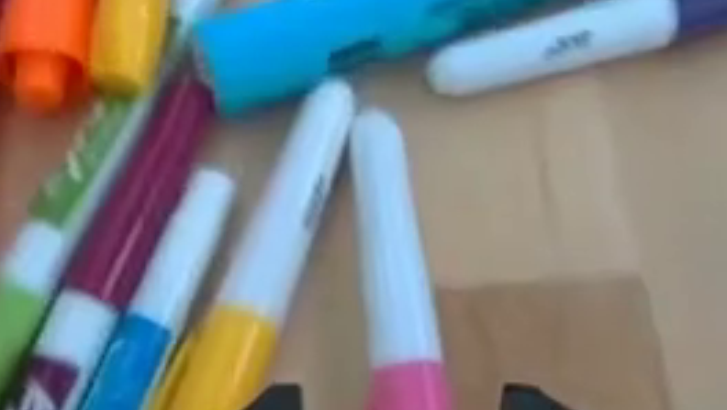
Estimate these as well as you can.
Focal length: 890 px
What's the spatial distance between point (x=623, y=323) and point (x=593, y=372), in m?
0.012 metres.

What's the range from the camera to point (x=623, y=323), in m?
0.169 metres.

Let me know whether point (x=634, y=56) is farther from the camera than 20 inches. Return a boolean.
False

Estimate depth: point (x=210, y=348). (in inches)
5.9 inches.

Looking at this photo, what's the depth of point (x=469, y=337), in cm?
16.4 centimetres.

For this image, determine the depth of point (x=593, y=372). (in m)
0.164 metres.

